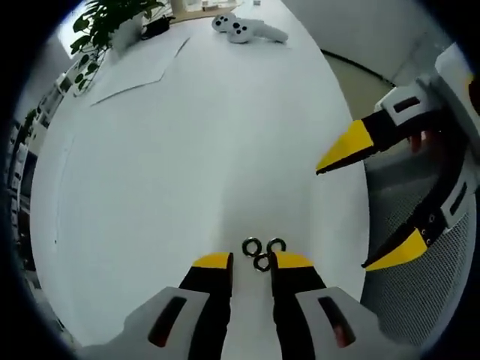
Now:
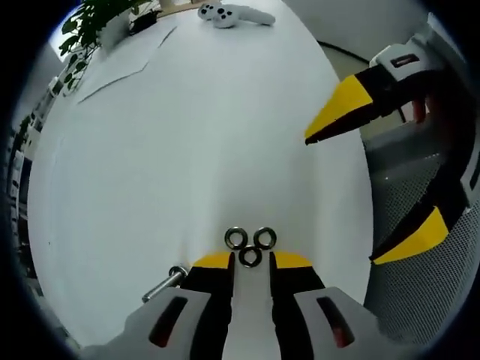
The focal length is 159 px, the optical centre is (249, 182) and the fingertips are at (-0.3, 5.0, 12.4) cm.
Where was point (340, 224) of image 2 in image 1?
[339, 235]
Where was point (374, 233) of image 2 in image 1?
[370, 243]
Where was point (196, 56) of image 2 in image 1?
[210, 71]
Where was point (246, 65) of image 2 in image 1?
[260, 85]
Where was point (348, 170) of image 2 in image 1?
[349, 189]
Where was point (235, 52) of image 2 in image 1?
[250, 70]
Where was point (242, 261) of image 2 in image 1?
[256, 266]
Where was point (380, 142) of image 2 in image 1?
[380, 164]
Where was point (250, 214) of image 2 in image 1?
[255, 223]
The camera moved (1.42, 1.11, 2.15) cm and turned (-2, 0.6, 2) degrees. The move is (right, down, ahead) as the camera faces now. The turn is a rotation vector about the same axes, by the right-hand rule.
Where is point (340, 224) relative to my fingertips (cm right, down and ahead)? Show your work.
Same point in image 1: (339, 235)
Lens distortion: too large to triangulate
Estimated depth: about 13.3 cm
Right of the camera: about 8.9 cm
Down from the camera: about 4.1 cm
Offset = (right, down, depth) - fingertips = (8.9, 4.1, 13.3) - (-0.3, 5.0, 12.4) = (9.2, -0.9, 0.9) cm
Is that point where the fingertips would close? no
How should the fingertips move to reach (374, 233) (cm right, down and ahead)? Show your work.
Same point in image 1: (370, 243)
Lens distortion: too large to triangulate
Estimated depth: about 13.0 cm
Right of the camera: about 14.0 cm
Down from the camera: about 5.7 cm
Offset = (right, down, depth) - fingertips = (14.0, 5.7, 13.0) - (-0.3, 5.0, 12.4) = (14.3, 0.7, 0.6) cm
Is that point where the fingertips would close? no
